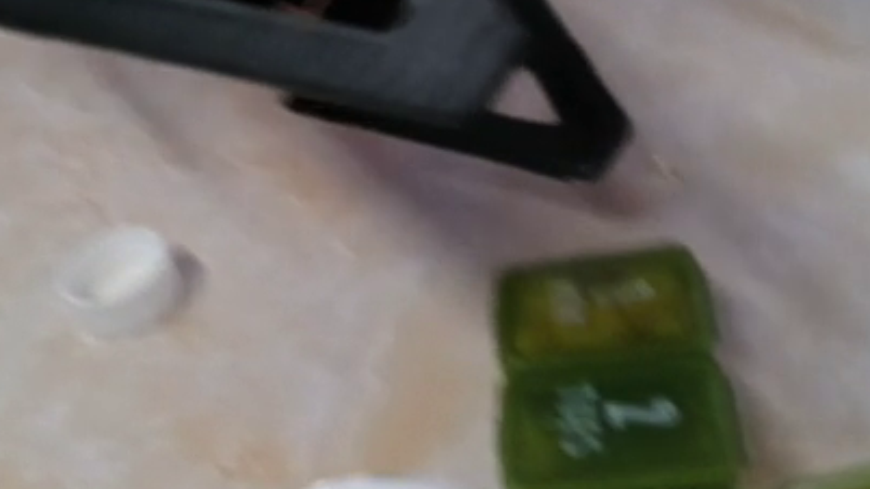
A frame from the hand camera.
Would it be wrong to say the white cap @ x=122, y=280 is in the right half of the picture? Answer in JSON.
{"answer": "yes"}
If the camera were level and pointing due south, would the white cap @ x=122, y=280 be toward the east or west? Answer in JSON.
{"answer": "east"}
